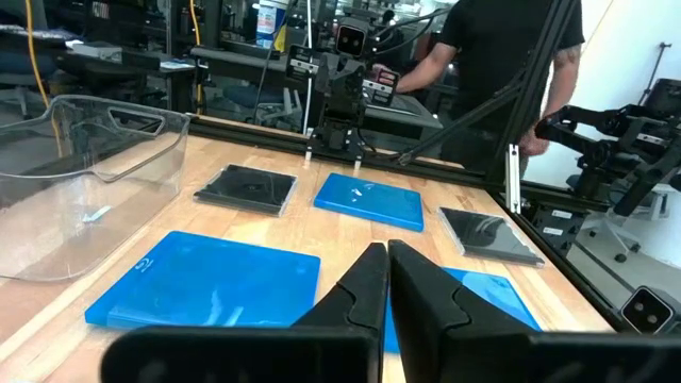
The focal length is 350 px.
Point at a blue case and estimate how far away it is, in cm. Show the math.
Position in the image: (379, 202)
Opposite edges: (321, 189), (422, 212)
Size in pixels = sqrt((422 - 321)**2 + (212 - 189)**2) = 104 px
True size ~ 17.5 cm
Depth = focal length * true size / size in pixels = 350 * 17.5 / 104 = 58.9 cm
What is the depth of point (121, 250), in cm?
36.0
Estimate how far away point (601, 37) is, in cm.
228.4
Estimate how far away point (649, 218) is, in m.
3.142
